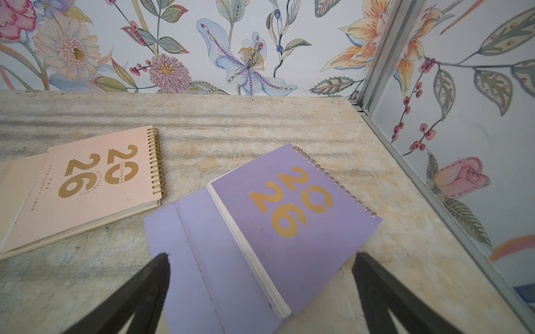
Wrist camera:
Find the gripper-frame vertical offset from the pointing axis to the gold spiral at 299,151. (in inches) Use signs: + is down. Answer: +1.0
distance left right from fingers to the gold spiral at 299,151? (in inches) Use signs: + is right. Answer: +2.2
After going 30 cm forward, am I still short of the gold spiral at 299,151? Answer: no
